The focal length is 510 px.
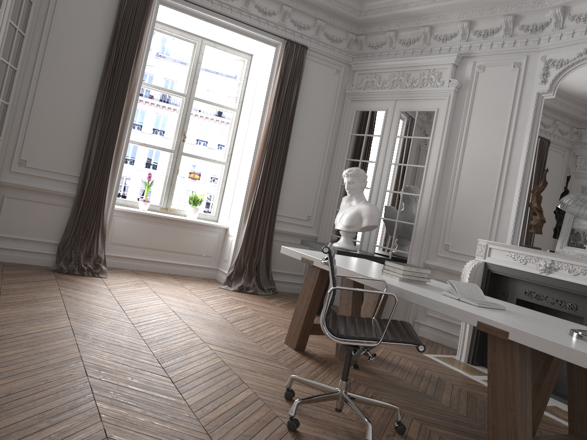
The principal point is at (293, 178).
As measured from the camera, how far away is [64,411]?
2240 millimetres

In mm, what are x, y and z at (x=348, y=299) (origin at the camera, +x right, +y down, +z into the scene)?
(435, 947, 3983)

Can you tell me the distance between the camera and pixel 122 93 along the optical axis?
17.8 feet

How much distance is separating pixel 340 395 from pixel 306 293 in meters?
1.27

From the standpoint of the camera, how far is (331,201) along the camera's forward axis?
664 cm

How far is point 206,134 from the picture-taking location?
376 inches

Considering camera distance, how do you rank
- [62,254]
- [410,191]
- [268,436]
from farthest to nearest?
[410,191] > [62,254] > [268,436]

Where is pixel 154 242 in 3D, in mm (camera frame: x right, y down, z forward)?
(-1665, 757, 6070)

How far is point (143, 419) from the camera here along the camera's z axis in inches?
90.8

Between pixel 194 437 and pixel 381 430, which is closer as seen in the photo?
pixel 194 437

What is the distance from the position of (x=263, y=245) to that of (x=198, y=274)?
35.8 inches

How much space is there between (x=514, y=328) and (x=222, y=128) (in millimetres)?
7898

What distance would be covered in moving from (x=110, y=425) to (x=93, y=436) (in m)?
0.12

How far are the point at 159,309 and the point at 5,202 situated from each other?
6.60ft

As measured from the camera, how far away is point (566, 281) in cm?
400

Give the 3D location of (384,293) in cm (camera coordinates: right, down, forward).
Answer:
(44, 56, 248)

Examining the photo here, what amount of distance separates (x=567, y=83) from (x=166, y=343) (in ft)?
13.8

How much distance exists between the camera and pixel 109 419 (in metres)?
2.24

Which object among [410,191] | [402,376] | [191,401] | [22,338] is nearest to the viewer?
[191,401]

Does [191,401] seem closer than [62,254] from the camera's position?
Yes

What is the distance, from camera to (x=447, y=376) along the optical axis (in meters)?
4.06

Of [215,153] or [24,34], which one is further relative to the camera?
[215,153]

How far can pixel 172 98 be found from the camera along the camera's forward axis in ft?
30.5
